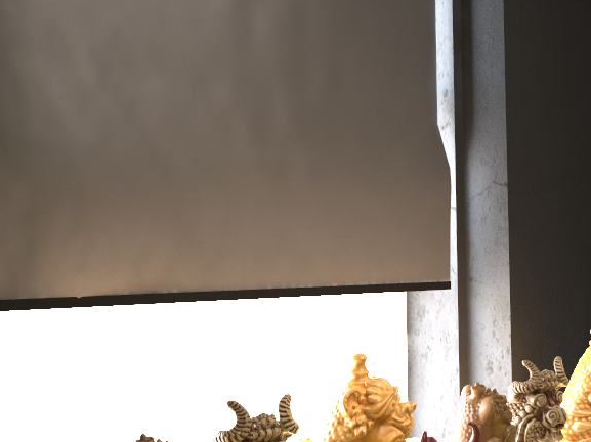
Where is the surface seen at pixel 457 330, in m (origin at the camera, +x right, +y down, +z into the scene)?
(0.62, 0.42, 3.45)

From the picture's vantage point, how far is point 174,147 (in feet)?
8.88

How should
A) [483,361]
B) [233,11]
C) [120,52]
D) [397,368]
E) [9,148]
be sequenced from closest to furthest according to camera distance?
[9,148] < [120,52] < [233,11] < [483,361] < [397,368]

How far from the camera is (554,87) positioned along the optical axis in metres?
3.53

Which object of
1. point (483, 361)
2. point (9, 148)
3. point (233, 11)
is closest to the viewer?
point (9, 148)

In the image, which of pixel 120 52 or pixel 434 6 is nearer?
pixel 120 52

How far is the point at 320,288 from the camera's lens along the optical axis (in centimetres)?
304

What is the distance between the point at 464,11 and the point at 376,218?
0.95 m

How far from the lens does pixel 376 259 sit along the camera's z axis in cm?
320

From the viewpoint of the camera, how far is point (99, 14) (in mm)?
2576

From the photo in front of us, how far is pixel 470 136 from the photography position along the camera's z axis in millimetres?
3476

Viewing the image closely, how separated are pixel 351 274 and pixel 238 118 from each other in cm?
69

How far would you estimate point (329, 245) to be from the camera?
121 inches

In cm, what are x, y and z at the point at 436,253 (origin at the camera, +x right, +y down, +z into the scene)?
(53, 12, 339)

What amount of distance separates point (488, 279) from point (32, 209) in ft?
5.68

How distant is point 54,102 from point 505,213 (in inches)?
66.6

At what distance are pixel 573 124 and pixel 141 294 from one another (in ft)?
6.33

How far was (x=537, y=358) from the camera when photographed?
340 centimetres

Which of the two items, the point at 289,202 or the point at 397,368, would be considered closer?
the point at 289,202

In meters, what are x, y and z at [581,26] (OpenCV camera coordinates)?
(1.18, -0.81, 3.66)

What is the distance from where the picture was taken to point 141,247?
8.65 ft

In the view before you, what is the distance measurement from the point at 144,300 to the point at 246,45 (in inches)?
34.3

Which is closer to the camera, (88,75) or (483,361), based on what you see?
(88,75)
